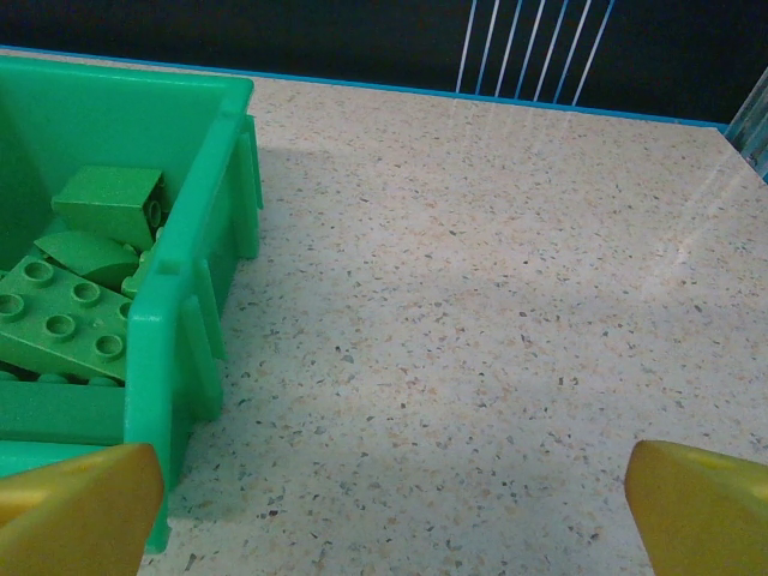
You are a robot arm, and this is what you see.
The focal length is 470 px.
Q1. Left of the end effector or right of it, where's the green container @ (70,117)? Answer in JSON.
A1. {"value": "left"}

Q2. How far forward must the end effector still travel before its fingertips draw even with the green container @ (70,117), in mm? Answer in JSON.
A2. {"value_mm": 155}

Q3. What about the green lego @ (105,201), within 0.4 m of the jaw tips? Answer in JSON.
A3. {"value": true}

